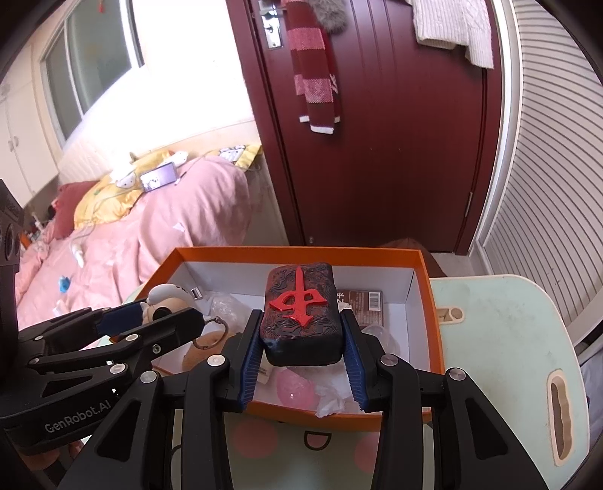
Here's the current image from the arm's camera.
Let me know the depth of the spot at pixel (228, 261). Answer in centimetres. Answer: Approximately 21.2 centimetres.
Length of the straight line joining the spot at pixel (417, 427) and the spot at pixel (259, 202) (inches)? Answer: Roughly 30.0 inches in a straight line.
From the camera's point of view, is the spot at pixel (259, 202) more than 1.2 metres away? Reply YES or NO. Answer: NO
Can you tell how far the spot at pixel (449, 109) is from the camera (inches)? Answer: That's 18.7 inches.
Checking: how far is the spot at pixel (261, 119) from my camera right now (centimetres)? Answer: The depth is 63.2 centimetres.
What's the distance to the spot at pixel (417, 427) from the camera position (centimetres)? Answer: About 4.4 centimetres.
